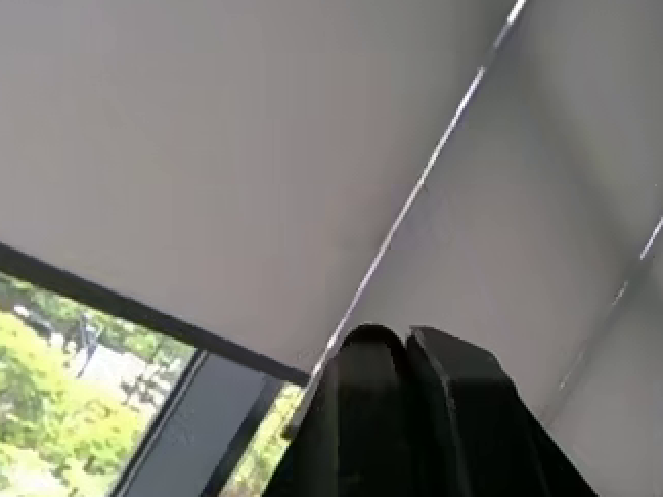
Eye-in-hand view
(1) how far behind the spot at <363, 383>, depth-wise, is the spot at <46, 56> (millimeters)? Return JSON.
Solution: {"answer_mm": 643}
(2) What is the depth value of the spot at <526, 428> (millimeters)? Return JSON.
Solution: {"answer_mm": 73}
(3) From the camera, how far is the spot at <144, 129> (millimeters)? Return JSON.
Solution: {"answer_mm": 845}
